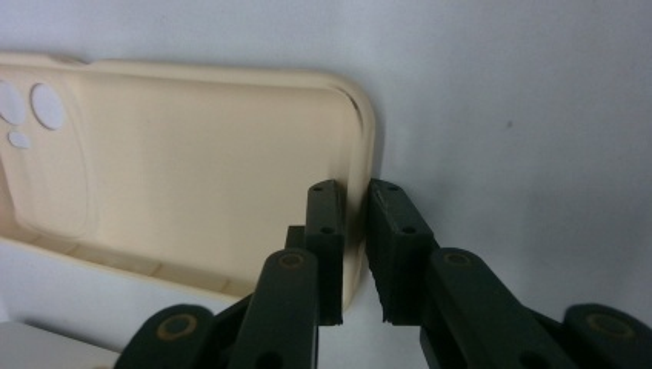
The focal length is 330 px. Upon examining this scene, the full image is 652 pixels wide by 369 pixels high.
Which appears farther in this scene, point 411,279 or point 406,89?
point 406,89

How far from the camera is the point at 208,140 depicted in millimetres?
99

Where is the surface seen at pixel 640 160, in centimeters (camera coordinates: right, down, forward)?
(8.2, -0.6, 8.7)

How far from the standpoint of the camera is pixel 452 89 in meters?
0.094

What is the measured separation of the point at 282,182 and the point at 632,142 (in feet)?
0.307

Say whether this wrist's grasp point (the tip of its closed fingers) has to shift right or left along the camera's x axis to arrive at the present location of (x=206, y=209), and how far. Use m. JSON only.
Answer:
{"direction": "left", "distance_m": 0.049}

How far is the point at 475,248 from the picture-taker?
10.7 centimetres

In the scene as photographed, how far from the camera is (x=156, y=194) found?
116mm

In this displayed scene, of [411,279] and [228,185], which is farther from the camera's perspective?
[228,185]

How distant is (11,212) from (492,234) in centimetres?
20.6

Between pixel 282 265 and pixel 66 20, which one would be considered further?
pixel 66 20

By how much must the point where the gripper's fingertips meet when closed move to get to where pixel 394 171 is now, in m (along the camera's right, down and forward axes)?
(0.011, -0.011, -0.014)

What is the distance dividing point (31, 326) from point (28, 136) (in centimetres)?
13.3

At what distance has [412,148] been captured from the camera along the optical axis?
0.335ft

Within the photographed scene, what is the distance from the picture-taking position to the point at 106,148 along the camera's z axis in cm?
11.5

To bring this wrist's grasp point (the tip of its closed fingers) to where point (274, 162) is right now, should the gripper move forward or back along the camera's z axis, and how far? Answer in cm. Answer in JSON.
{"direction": "back", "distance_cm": 1.8}

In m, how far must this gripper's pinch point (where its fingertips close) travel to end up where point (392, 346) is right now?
0.059

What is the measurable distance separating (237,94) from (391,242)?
58 millimetres

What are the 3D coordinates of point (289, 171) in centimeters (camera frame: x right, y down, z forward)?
(-1.0, -0.4, 9.6)

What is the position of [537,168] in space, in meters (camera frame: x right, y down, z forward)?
(0.060, -0.005, 0.094)

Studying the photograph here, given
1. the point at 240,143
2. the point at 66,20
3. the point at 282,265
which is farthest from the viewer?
the point at 66,20

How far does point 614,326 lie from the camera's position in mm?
53

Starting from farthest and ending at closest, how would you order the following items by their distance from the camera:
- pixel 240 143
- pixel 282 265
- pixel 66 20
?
pixel 66 20, pixel 240 143, pixel 282 265

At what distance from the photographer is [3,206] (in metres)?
0.150

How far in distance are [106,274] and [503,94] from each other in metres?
0.184

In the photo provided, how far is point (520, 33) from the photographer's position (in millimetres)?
85

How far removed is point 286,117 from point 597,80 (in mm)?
80
